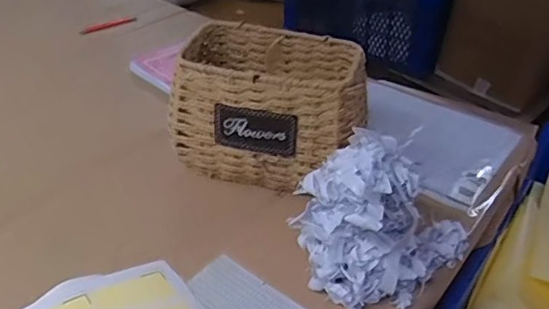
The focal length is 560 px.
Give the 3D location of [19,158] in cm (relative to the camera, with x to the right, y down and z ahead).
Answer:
(-39.7, 0.6, 89.9)

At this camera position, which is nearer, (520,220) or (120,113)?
(520,220)

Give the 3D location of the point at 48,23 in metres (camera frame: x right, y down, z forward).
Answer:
(-0.458, -0.264, 1.159)

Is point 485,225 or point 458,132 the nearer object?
point 485,225

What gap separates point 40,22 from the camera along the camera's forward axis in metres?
1.168

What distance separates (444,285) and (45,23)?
0.938 meters

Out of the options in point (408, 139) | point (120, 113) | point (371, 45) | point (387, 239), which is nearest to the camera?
point (387, 239)

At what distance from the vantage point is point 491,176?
31.81 inches

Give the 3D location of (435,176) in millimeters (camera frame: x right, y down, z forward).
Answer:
(228, 32, 793)

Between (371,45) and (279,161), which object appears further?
(371,45)

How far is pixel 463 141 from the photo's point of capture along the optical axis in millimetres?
850

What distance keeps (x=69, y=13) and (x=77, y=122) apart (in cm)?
34.6

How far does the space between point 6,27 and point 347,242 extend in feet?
2.947

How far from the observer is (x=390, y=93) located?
96.9 cm

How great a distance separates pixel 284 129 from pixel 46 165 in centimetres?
42.0

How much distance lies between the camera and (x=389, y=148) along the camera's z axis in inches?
22.83

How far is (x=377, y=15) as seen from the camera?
237.5 cm

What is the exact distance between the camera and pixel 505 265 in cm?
80.9

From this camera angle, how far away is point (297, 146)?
0.704 metres

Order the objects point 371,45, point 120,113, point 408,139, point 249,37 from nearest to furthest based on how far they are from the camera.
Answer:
point 249,37, point 408,139, point 120,113, point 371,45

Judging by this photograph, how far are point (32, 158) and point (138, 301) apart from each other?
41.8 centimetres

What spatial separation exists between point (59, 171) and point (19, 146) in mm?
86

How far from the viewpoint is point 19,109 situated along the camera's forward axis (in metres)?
0.966
